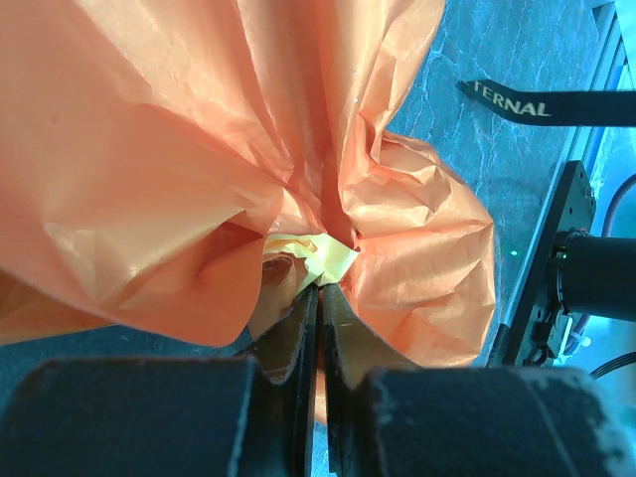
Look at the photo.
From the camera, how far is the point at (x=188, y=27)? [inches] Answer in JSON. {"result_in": 4.0}
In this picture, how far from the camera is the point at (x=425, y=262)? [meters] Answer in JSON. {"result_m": 0.156}
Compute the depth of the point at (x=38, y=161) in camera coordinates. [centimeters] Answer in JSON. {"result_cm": 7.3}
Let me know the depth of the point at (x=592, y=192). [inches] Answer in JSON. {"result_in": 14.6}
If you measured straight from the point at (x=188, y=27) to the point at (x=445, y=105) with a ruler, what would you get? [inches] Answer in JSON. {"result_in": 6.4}
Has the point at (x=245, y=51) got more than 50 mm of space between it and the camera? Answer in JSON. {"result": true}
